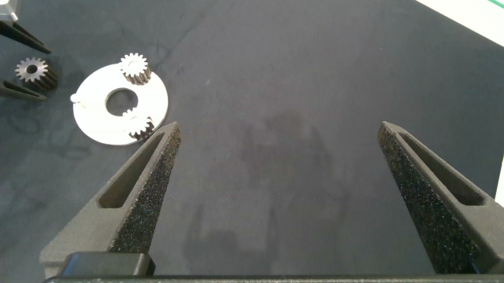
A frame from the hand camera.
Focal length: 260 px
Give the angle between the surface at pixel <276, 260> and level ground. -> About 0°
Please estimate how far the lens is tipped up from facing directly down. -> About 18°
